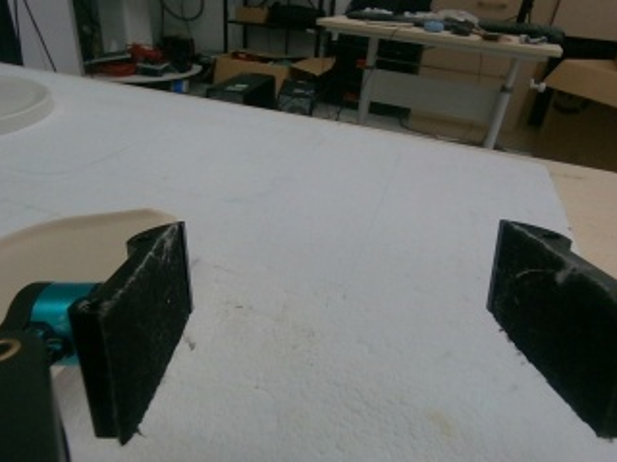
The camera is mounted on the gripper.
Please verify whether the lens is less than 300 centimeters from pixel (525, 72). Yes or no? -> yes
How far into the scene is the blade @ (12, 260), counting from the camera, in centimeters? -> approx. 19.7 centimeters
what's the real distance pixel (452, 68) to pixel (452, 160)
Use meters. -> approx. 2.173 meters
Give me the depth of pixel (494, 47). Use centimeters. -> approx. 129.3 centimeters
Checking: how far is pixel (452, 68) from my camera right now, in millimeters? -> approx. 2275 millimeters
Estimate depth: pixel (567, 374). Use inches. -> approx. 3.1 inches
